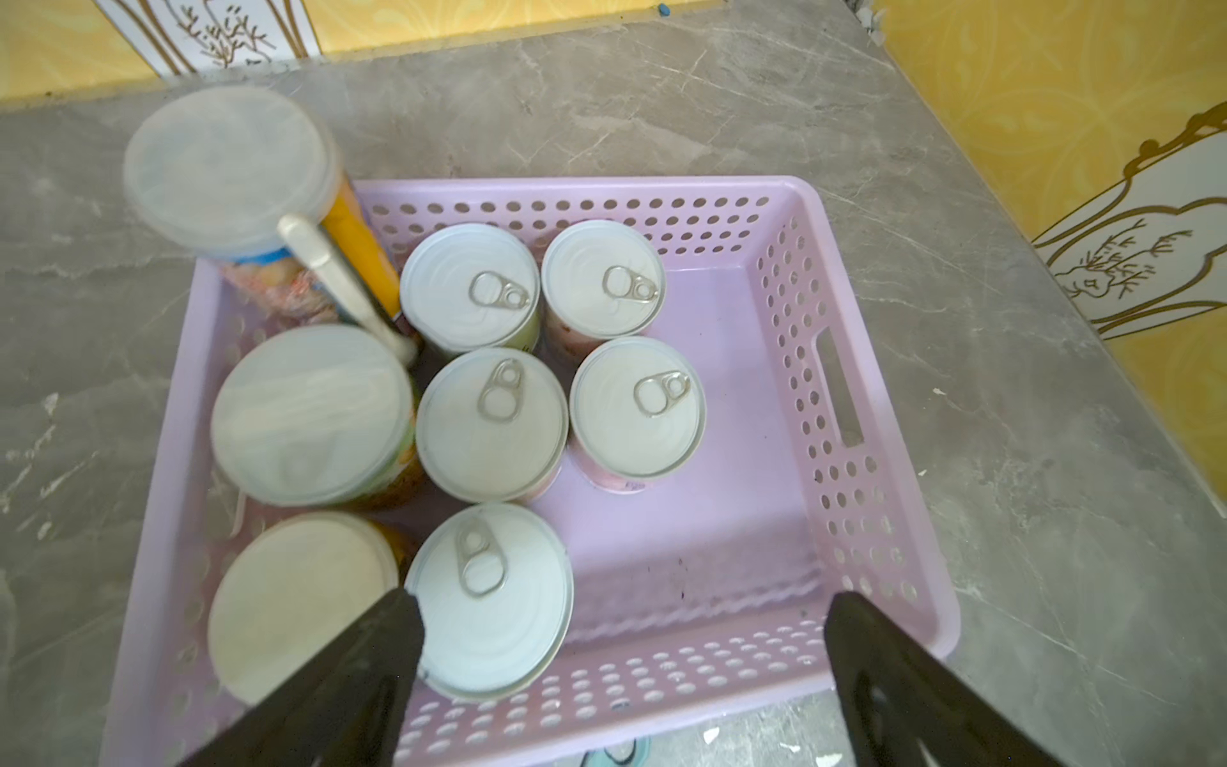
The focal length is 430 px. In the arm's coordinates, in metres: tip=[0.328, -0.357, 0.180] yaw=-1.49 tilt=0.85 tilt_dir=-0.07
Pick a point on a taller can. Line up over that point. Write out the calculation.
Taller can: at (229, 170)
Spot straight below the gripper: (577, 579)
Offset right in the image ≈ -0.132 m
Offset up in the image ≈ 0.129 m
Image right, in the arm's axes = (cos(yaw), sin(yaw)) = (cos(-1.49), sin(-1.49)) = (0.081, -0.997)
Image up, in the arm's axes = (-sin(yaw), cos(yaw)) = (0.997, 0.081)
Move = offset right × image right + offset up × image up = -0.132 × (0.081, -0.997) + 0.129 × (0.997, 0.081) = (0.118, 0.142) m
Goal = tip + move = (0.328, -0.357) + (0.118, 0.142) = (0.446, -0.215) m
Distance to move = √(0.118² + 0.142²) = 0.185 m
Lined up to begin with (within 0.02 m)? 0.185 ≥ 0.02, so no
